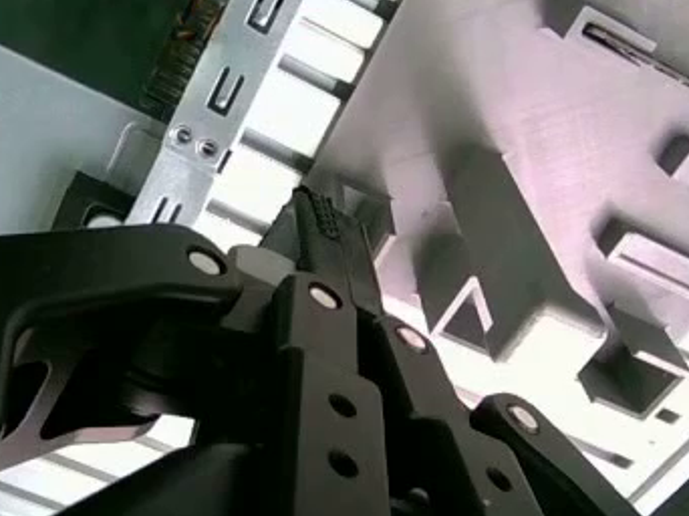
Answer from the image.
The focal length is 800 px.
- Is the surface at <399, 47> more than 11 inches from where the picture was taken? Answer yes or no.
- Yes.
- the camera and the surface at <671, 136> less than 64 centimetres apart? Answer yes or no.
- Yes.
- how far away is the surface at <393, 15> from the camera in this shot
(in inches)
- It's about 13.8 inches away.
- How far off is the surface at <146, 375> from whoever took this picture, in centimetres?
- The depth is 11.0 centimetres.
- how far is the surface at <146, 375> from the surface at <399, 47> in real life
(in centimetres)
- Looks like 27.1 centimetres.
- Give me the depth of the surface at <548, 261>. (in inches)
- Roughly 11.3 inches from the viewpoint.
